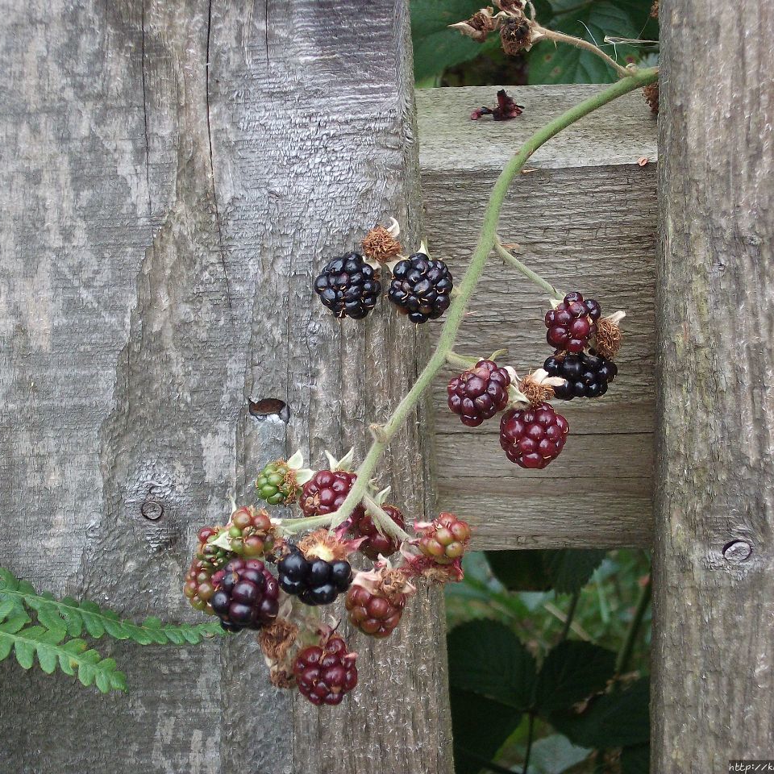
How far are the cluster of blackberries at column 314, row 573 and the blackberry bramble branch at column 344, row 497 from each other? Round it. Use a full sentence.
The vector from the cluster of blackberries at column 314, row 573 to the blackberry bramble branch at column 344, row 497 has a length of 3 centimetres.
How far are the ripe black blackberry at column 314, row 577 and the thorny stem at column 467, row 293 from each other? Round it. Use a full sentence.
The vector from the ripe black blackberry at column 314, row 577 to the thorny stem at column 467, row 293 has a length of 10 centimetres.
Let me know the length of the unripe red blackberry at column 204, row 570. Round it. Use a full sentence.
Tip to tip, the unripe red blackberry at column 204, row 570 measures about 2 centimetres.
